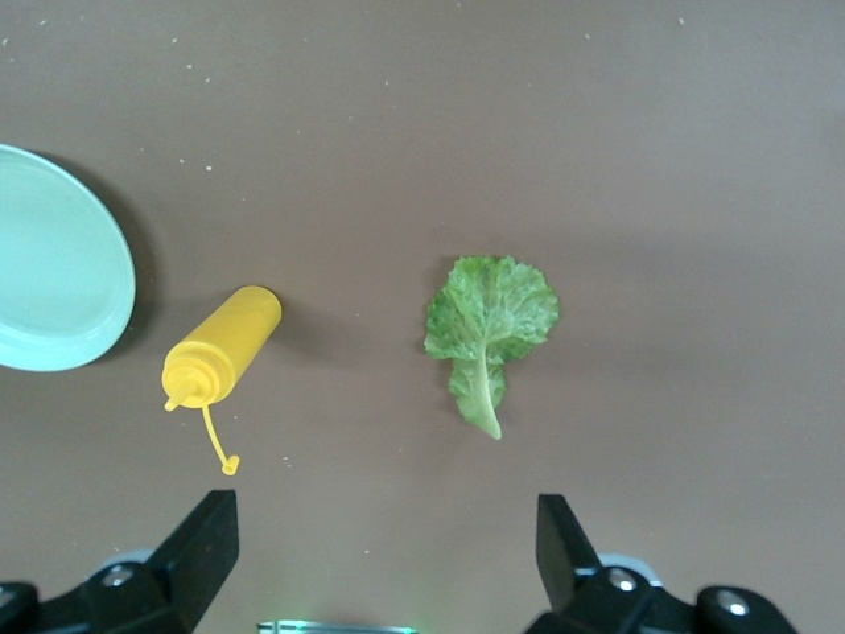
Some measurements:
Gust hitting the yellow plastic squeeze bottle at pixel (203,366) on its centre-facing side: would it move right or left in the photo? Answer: left
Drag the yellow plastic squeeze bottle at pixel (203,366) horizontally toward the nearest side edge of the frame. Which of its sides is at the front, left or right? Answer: left
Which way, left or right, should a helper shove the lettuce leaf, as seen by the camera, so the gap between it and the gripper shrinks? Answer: left
